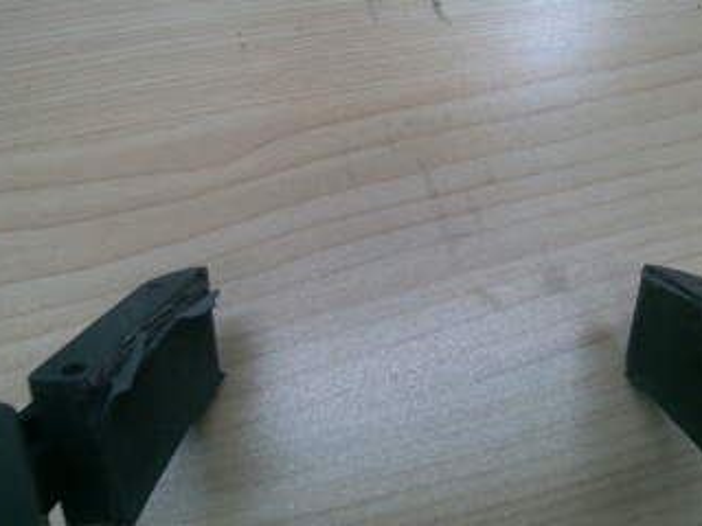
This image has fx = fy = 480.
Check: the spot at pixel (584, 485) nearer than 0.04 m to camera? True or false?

False.

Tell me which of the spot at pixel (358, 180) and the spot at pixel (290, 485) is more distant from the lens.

spot at pixel (358, 180)

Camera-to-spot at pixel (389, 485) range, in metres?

0.092

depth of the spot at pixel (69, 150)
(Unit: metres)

0.132

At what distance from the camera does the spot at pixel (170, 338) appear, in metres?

0.074

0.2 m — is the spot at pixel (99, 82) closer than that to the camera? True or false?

True.

